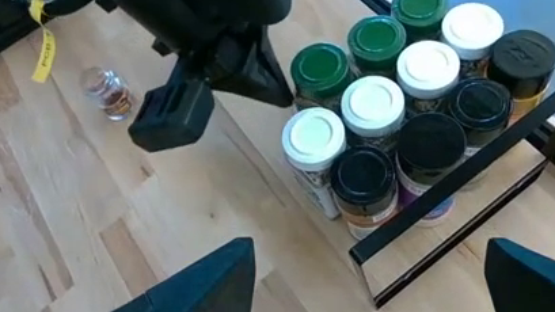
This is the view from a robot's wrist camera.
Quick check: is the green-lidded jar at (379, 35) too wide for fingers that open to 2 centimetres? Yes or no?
Yes

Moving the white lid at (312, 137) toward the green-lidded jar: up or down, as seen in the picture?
Up

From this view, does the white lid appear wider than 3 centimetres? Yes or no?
Yes

